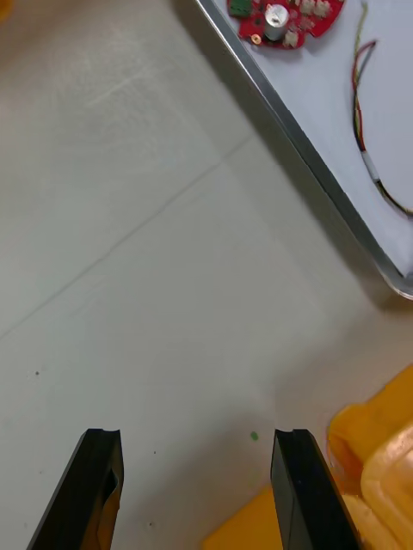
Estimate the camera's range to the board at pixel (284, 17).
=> About 257 millimetres.
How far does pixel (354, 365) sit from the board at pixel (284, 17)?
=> About 283 millimetres.
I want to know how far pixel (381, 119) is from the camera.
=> About 278 millimetres.
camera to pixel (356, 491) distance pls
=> About 231 millimetres.
